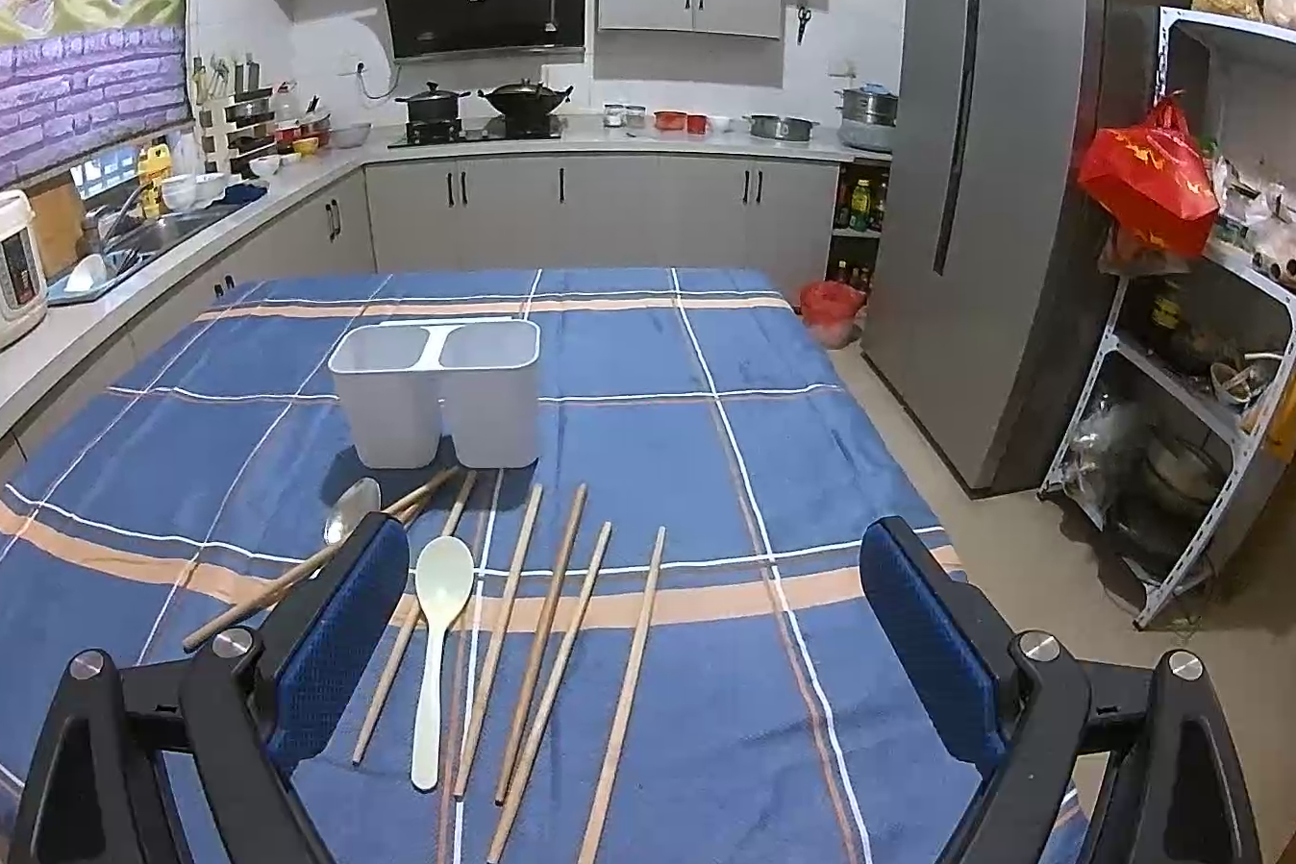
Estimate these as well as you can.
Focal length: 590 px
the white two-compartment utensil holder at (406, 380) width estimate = 10 cm.
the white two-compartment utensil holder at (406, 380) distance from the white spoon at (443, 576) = 14 cm.
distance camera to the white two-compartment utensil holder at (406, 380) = 39 cm.
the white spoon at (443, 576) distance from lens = 33 cm.
